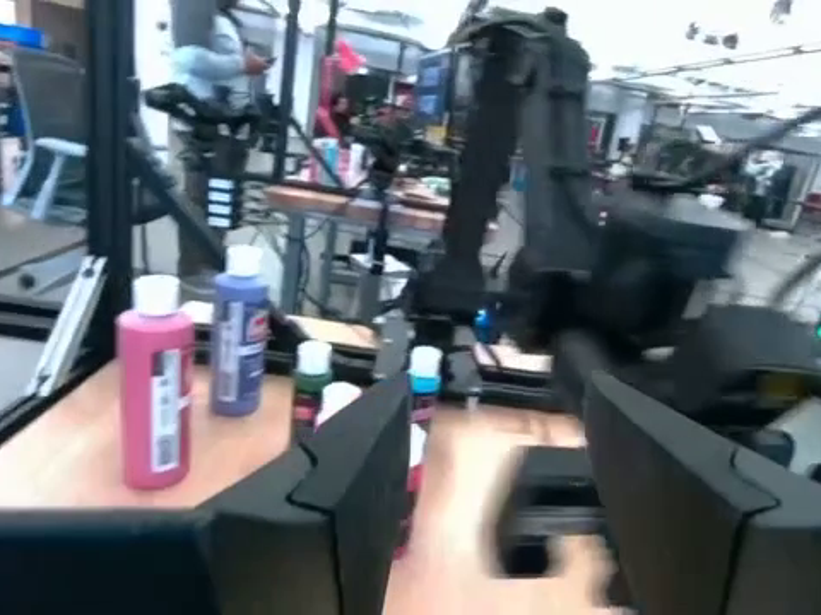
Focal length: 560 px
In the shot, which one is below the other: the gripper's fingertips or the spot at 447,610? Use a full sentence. The spot at 447,610 appears below the gripper's fingertips in the shot.
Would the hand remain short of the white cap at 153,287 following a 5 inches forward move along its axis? yes
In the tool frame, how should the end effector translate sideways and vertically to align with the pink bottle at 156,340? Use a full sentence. The in-plane displacement from the gripper axis to the pink bottle at 156,340 amounts to 8.6 inches left and 4.2 inches down.
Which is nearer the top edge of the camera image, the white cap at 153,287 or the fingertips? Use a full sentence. The white cap at 153,287 is nearer the top of the camera image than the fingertips.
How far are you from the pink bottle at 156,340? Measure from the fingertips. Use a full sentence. The separation between the fingertips and the pink bottle at 156,340 measures 14.0 inches.
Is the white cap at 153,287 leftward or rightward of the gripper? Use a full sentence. Relative to my fingers, the white cap at 153,287 is on my left.
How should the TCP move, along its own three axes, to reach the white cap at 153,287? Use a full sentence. Using the gripper's own axes, the move from the fingertips to the white cap at 153,287 is 8.9 inches left, 2.9 inches down and 10.9 inches forward.
